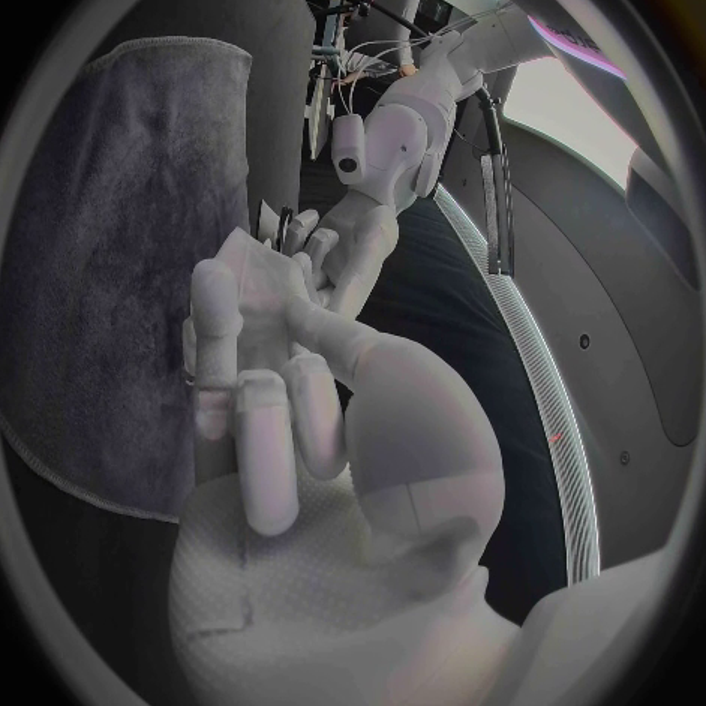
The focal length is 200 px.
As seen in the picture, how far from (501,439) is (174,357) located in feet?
4.43

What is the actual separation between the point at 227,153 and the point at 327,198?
1.73 m

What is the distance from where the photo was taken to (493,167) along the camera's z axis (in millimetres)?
512

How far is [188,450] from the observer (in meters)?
0.15

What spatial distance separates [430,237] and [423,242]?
0.15m

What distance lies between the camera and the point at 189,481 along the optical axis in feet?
0.49

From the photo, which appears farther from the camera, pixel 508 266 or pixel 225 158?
pixel 508 266

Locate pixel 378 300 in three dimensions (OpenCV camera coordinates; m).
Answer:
(0.158, -0.260, 1.225)

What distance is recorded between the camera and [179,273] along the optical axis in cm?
12.7

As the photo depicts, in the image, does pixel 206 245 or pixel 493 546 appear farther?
pixel 493 546

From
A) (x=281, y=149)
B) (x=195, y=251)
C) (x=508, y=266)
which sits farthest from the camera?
(x=508, y=266)

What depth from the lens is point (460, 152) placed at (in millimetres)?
1825

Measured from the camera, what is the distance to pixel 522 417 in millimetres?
1030

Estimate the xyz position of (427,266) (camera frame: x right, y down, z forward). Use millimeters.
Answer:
(608, -561, 1511)

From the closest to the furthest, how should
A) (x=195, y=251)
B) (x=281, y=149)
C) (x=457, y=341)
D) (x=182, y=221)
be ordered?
(x=182, y=221)
(x=195, y=251)
(x=281, y=149)
(x=457, y=341)

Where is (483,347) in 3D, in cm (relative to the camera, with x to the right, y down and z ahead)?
(91.1, -3.3, 124.1)

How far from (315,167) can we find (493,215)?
2.08 metres

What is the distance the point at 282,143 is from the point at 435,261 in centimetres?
152.7

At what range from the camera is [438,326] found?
123.9 centimetres

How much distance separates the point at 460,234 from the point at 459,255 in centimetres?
36.1

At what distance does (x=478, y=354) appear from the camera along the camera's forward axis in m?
1.20

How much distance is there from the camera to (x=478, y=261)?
167.7 centimetres

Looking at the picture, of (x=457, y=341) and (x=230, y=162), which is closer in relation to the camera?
(x=230, y=162)
